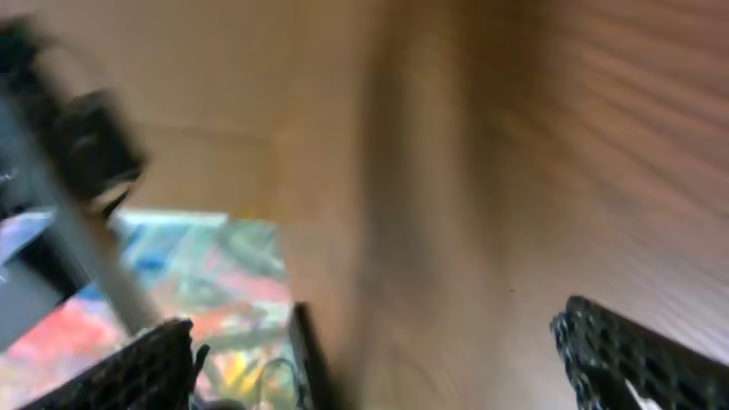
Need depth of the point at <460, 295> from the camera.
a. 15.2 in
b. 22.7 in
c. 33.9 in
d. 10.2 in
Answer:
d. 10.2 in
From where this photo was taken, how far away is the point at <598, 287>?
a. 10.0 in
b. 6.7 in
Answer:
b. 6.7 in
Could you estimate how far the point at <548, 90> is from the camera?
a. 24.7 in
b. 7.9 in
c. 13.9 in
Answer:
b. 7.9 in
